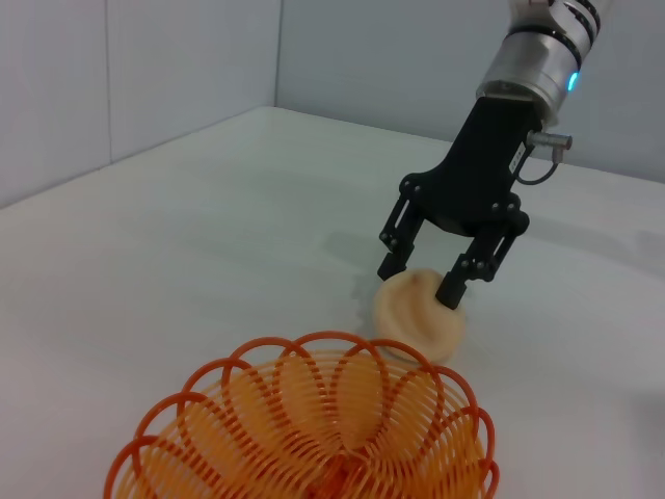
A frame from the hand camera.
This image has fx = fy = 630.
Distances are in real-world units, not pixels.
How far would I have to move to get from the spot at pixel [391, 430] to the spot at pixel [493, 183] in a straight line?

16.5 centimetres.

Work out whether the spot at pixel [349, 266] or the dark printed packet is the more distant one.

Not visible.

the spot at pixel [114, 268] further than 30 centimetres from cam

Yes.

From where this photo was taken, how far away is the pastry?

40.3 centimetres.

